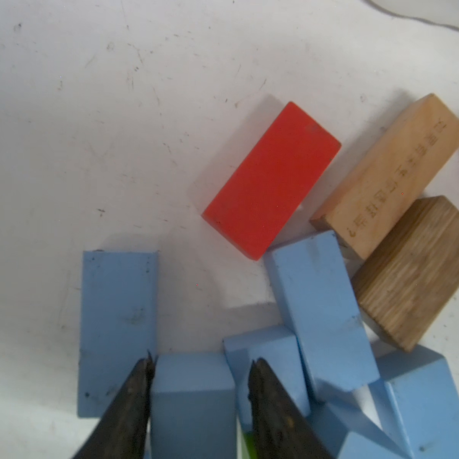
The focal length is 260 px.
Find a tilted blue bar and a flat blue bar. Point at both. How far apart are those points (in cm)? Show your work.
Tilted blue bar: pixel (322, 314), depth: about 10.8 cm
Flat blue bar: pixel (116, 318), depth: about 10.2 cm
Gap across the image: about 8.4 cm
Depth gap = 10.8 - 10.2 = 0.6 cm
Total distance = sqrt(gap across the image^2 + depth gap^2) = sqrt(8.4^2 + 0.6^2) = 8.4 cm
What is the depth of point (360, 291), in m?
0.111
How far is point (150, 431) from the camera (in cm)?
8.6
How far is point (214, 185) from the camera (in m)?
0.121
